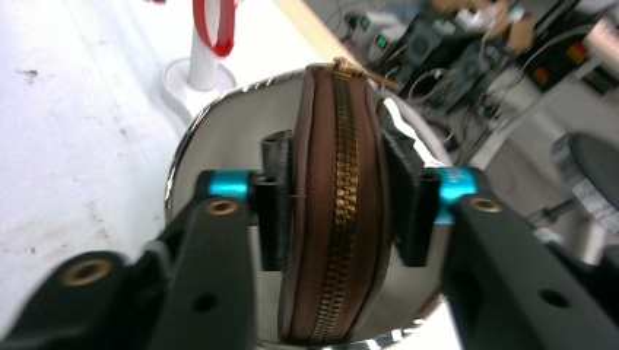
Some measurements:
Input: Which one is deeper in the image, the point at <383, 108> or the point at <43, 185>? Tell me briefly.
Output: The point at <43, 185> sits farther back.
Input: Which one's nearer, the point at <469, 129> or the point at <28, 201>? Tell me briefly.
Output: The point at <28, 201>, it seems.
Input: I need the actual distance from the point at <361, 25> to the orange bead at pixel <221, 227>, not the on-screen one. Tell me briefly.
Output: I can't find the orange bead in this picture.
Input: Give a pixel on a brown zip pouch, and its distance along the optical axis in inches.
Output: <339, 197>, 3.5 inches
